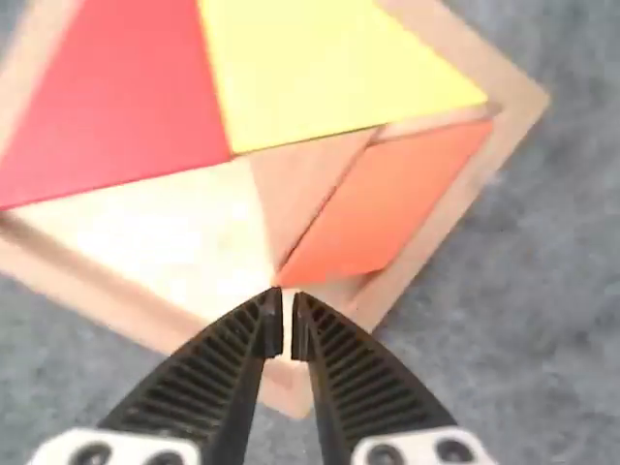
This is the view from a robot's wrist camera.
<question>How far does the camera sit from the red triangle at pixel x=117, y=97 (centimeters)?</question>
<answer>It's about 11.2 centimetres away.</answer>
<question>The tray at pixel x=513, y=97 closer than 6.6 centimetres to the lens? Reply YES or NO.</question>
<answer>NO.</answer>
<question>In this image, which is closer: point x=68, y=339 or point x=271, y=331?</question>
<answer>point x=271, y=331</answer>
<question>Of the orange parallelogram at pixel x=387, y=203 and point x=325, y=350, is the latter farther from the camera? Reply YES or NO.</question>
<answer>NO.</answer>
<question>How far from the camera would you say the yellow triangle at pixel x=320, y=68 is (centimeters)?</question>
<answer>The camera is 11.4 centimetres from the yellow triangle at pixel x=320, y=68.</answer>
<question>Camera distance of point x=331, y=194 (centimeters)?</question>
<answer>12.5 centimetres from the camera.</answer>
